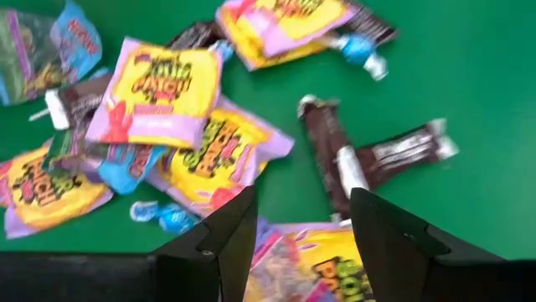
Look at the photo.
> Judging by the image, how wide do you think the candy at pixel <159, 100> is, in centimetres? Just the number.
7.7
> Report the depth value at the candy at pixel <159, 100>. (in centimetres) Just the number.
17.8
